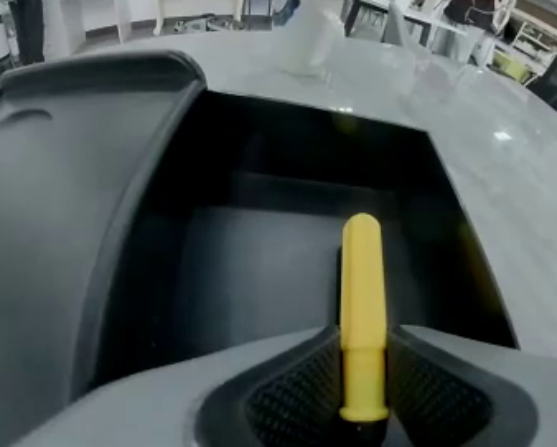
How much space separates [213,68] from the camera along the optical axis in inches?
11.01

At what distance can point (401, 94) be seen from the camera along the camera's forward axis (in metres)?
0.271

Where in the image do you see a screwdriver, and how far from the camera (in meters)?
[360, 315], 0.096 meters

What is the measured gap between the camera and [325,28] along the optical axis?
221mm

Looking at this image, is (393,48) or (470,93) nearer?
(470,93)

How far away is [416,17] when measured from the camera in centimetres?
82.2

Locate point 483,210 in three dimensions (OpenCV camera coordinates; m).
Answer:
(0.169, -0.009, 0.160)

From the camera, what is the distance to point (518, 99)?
365 mm

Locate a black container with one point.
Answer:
[33, 221]

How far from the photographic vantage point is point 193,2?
2.395 m

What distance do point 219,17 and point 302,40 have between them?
3.307 meters

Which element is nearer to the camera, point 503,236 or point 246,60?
point 503,236

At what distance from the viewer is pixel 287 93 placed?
0.248m

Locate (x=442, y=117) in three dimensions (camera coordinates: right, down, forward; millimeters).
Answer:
(198, -135, 247)

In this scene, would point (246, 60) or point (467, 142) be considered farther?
point (246, 60)

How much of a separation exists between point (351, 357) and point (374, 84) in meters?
0.319

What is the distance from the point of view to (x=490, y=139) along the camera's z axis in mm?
232

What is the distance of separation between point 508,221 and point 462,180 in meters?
0.058

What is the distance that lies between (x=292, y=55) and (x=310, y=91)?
1.92 inches
